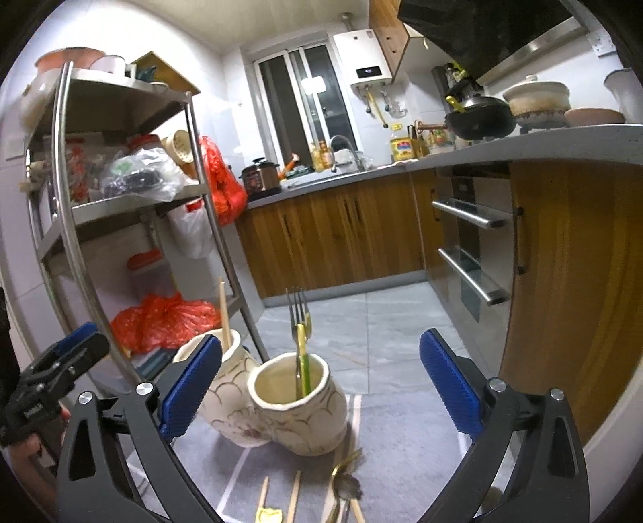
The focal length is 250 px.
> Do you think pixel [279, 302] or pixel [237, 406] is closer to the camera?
Pixel [237, 406]
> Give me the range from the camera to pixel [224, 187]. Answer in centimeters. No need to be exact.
134cm
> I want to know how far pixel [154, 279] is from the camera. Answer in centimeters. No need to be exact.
74cm
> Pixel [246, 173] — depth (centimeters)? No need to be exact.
162cm
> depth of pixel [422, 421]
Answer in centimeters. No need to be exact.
22cm
